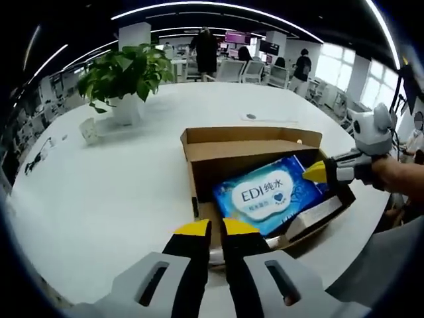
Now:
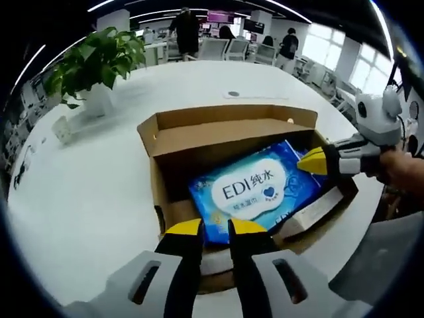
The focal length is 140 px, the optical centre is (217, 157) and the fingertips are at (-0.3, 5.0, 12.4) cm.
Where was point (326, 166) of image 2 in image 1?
[326, 175]
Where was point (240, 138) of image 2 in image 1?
[257, 153]
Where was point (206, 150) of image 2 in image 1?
[229, 161]
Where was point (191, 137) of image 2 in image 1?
[218, 151]
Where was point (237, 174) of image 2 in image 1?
[253, 182]
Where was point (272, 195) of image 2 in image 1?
[281, 200]
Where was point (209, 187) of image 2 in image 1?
[230, 192]
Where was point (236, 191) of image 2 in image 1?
[252, 196]
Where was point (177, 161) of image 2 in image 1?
[205, 169]
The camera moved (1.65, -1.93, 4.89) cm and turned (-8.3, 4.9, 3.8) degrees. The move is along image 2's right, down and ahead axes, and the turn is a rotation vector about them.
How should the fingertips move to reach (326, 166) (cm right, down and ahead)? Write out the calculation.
Match in image 1: (326, 175)
Lens distortion: too large to triangulate
Estimated depth ≈ 14.1 cm
Right of the camera ≈ 14.3 cm
Down from the camera ≈ 1.2 cm
From the fingertips = (right, down, depth) - fingertips = (14.3, 1.2, 14.1) - (-0.3, 5.0, 12.4) = (14.6, -3.8, 1.7) cm
Would closing now pinch that exact spot? no
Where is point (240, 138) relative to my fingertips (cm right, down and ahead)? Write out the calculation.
Match in image 1: (257, 153)
Lens distortion: small
Without the rotation = (257, 153) rotated by (8.3, -4.9, -3.8) degrees = (244, 131)
Shift in y = 131 - 138 = -7 px, too small to triangulate
Estimated depth ≈ 18.3 cm
Right of the camera = (x - centre x) * depth / focal length = (240 - 217) * 18.3 / 140 = 3.0 cm
Down from the camera = (y - centre y) * depth / focal length = (138 - 157) * 18.3 / 140 = -2.5 cm
From the fingertips = (right, down, depth) - fingertips = (3.0, -2.5, 18.3) - (-0.3, 5.0, 12.4) = (3.3, -7.5, 5.9) cm
Would closing now pinch that exact spot? no
